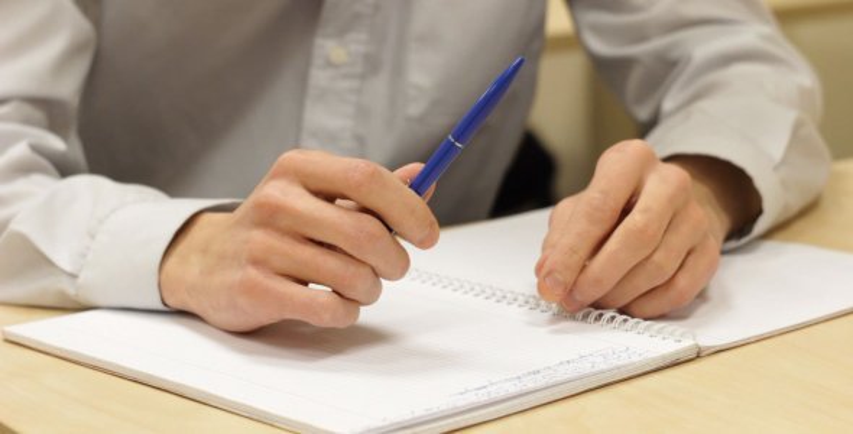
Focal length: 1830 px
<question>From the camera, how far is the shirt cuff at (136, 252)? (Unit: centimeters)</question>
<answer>110.5 centimeters.</answer>
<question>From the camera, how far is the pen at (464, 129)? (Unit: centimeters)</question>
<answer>100.1 centimeters.</answer>
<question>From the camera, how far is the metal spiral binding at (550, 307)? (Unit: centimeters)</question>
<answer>107.4 centimeters.</answer>
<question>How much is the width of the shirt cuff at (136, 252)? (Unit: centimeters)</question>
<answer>6.4 centimeters.</answer>
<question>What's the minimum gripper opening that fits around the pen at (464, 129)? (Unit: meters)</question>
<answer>0.011 meters.</answer>
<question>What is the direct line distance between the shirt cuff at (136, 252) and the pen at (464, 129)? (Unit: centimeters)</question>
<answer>23.2 centimeters.</answer>
